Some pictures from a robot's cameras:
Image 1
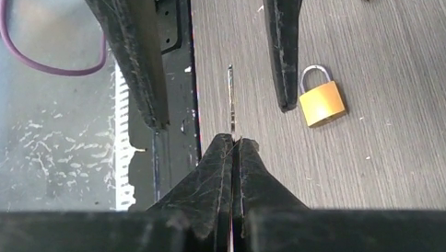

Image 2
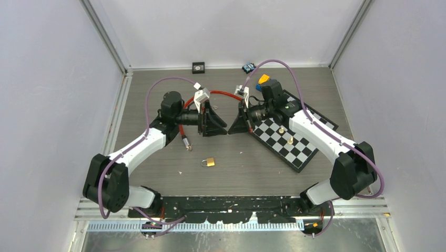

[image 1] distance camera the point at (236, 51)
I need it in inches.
approximately 17.1 in
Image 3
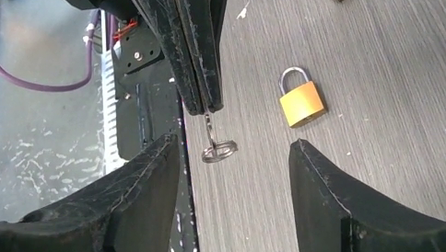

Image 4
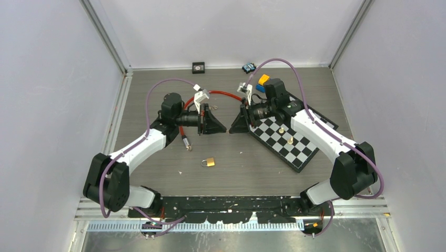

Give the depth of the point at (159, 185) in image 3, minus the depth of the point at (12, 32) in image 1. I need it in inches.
-24.9 in
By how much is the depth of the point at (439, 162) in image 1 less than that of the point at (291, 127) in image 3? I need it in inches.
2.8 in
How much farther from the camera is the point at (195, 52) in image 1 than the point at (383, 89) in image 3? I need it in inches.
5.4 in
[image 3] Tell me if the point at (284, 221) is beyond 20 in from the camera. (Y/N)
N
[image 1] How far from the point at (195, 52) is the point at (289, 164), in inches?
approximately 7.2 in
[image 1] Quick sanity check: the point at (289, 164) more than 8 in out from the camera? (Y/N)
Y
